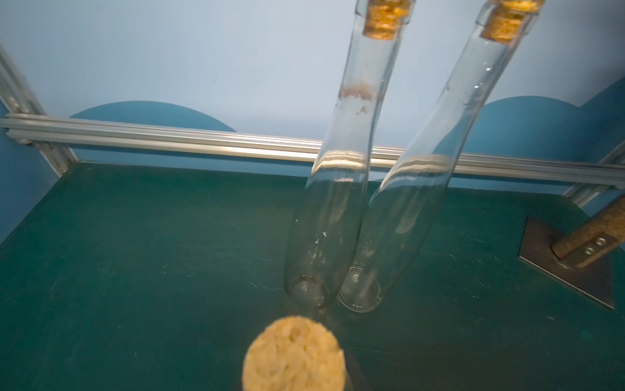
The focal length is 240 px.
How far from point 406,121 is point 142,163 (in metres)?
0.540

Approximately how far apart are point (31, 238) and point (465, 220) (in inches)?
30.09

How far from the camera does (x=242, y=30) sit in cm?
38.2

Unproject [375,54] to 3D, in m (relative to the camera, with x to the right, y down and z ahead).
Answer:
(0.033, -0.070, 0.139)

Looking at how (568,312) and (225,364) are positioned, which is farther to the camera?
(568,312)

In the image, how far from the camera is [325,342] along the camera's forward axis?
2.94 inches

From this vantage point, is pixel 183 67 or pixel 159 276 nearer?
pixel 159 276

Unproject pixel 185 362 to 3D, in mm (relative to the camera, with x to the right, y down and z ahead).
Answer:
(-151, 185, 258)

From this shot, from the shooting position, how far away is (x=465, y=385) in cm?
29.3

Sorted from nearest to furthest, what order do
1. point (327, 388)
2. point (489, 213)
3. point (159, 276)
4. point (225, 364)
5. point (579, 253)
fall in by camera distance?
point (327, 388)
point (225, 364)
point (159, 276)
point (579, 253)
point (489, 213)

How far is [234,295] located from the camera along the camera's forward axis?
1.060 feet

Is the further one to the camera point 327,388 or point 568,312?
point 568,312

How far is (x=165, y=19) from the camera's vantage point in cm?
36.3

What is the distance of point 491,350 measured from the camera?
1.087 feet

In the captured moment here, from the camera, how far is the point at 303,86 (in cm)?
44.3

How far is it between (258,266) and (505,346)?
0.373m

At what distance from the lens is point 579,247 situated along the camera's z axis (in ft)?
1.438

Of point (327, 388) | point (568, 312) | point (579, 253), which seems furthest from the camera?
point (579, 253)

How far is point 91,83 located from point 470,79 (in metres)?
0.540

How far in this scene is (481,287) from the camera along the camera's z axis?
40.2cm

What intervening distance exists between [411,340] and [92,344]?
407 mm

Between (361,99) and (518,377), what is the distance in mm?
402

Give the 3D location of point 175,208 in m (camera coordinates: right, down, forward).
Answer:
(-0.245, 0.024, 0.413)
